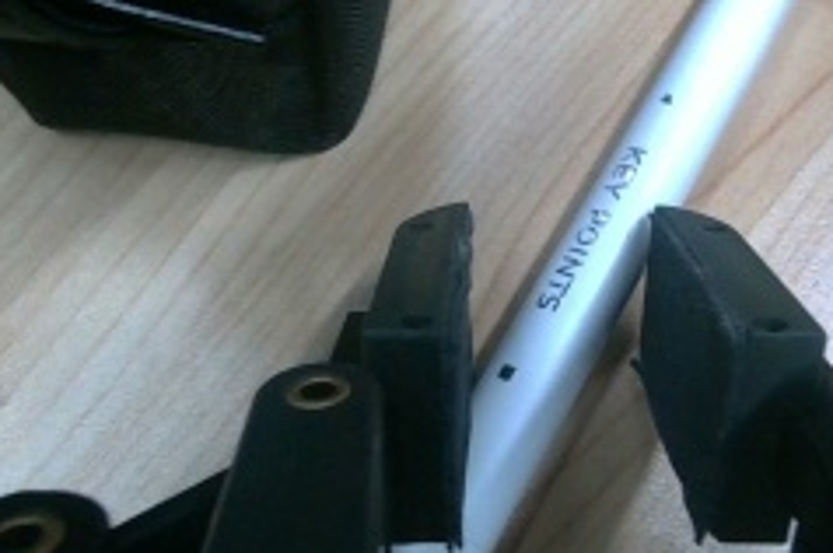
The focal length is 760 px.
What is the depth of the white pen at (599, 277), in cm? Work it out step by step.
Physical size ≈ 1.2 cm
Endpoints: (548, 250), (628, 293)
Size in the image = √((628 − 548)² + (293 − 250)²) = 91 px
Depth = focal length × physical size / size in the image = 760 × 1.2 / 91 = 10.0 cm
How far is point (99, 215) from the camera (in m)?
0.118
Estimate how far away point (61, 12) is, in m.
0.073
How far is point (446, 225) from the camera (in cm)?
9.1
